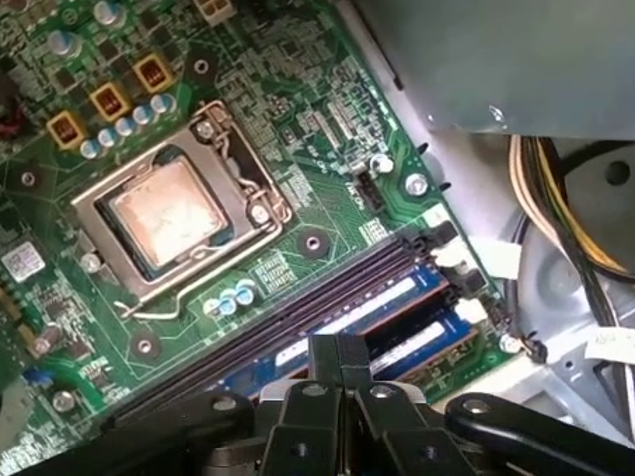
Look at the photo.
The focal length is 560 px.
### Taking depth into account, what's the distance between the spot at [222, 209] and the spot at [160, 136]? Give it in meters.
0.034 m

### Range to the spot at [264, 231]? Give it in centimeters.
20.0 cm

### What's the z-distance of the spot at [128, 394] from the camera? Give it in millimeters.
213 mm

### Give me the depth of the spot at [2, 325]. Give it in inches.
7.4 in

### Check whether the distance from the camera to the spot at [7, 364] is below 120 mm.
no

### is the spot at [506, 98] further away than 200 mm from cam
no

